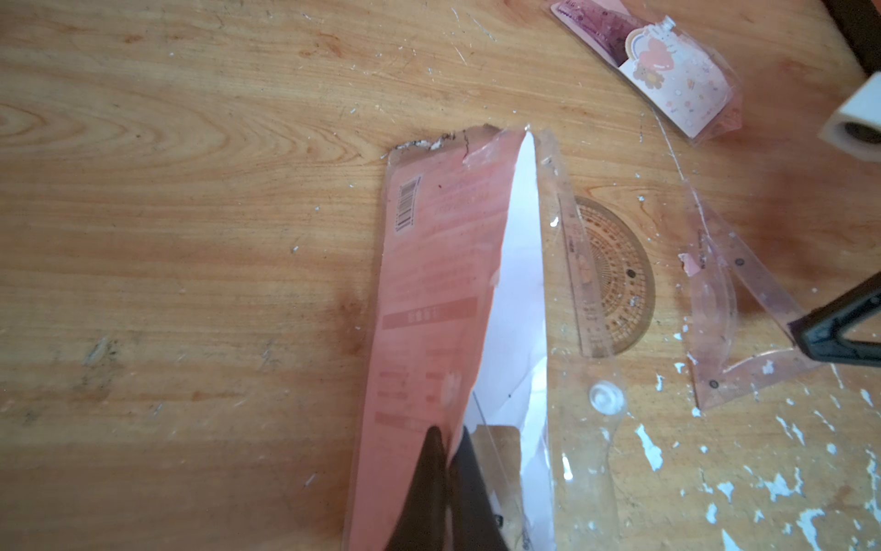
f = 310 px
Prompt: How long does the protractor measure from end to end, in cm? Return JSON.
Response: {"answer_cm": 8.1}

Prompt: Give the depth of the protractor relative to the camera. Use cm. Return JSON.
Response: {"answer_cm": 19.8}

